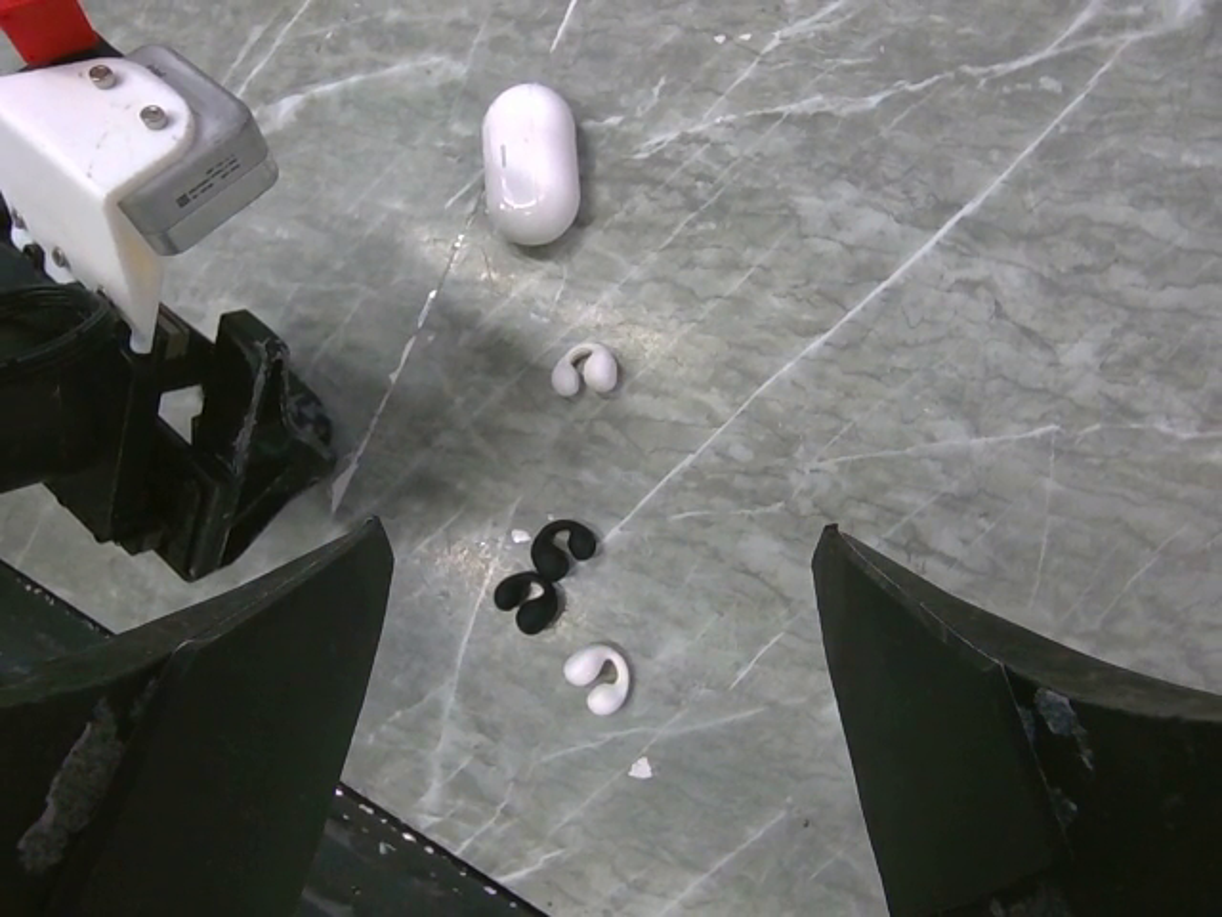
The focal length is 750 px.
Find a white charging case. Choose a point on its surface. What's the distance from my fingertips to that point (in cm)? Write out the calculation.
Where the fingertips would meet: at (597, 548), depth ≈ 14.9 cm
White charging case: at (527, 163), depth ≈ 30.7 cm
Forward = object depth - fingertip depth = 30.7 - 14.9 = 15.8 cm
Right of the fingertips ≈ -3.4 cm
Down from the fingertips ≈ -13.8 cm
Distance = √(forward² + right² + down²) = √(15.8² + (-3.4)² + (-13.8)²) = 21.3 cm
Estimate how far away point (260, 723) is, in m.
0.099
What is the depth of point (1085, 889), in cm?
6.5
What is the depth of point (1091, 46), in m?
0.288
